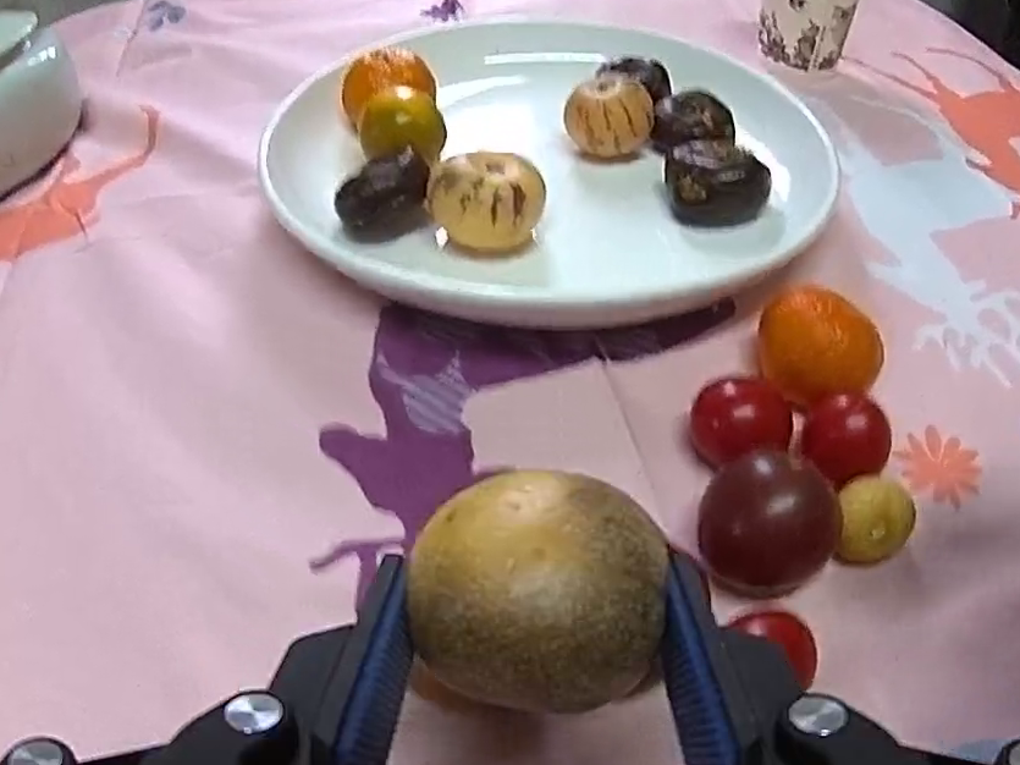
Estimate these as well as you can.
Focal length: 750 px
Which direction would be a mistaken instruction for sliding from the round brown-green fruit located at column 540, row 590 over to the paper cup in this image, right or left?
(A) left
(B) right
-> A
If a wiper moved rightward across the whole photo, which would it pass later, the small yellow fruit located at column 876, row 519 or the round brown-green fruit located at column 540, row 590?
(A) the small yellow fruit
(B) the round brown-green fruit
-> A
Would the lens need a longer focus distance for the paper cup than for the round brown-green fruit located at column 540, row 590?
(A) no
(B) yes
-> B
